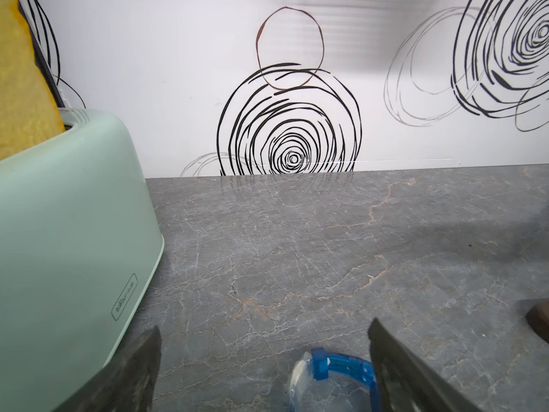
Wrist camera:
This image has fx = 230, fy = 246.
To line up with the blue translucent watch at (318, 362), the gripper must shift right.
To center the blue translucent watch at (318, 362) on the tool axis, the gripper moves 45 mm to the right and 99 mm down.
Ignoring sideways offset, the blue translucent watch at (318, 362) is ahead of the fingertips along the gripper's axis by 50 mm.
